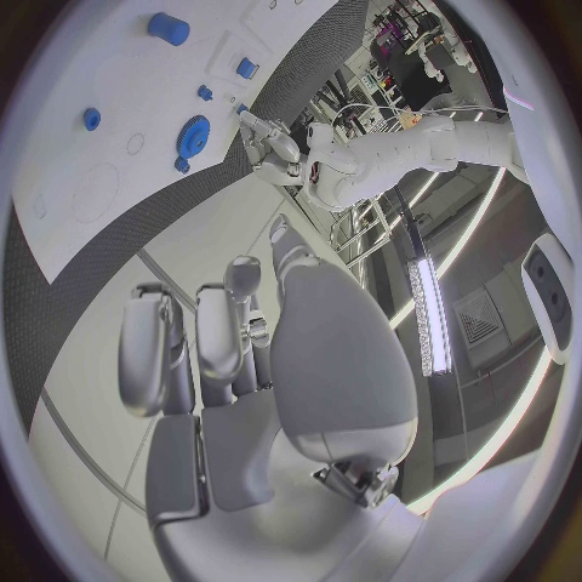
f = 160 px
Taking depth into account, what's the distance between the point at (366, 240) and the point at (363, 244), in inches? That's roughly 6.2 inches.
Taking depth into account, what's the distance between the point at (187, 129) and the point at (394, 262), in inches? That's roughly 103.5 inches.
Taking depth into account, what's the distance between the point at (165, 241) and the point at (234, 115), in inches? That's roughly 36.8 inches.
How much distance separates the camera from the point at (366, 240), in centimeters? The camera is 253.7 centimeters from the point at (366, 240).
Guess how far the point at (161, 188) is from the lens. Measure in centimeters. About 21.2 centimeters.
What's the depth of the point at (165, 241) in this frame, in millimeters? 879 millimeters.
